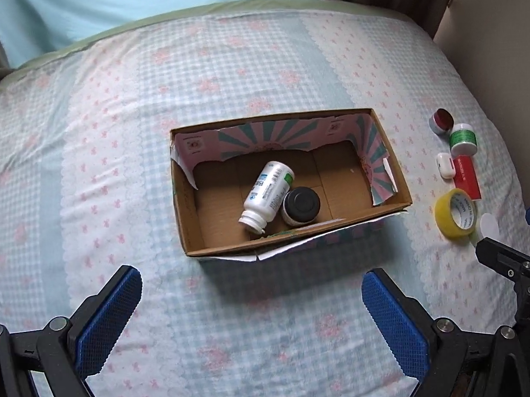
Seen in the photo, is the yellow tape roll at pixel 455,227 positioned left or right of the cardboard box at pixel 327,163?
right
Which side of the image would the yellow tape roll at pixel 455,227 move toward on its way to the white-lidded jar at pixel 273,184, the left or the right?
left
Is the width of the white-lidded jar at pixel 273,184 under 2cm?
no
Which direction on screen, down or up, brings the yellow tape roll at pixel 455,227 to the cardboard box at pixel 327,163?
up
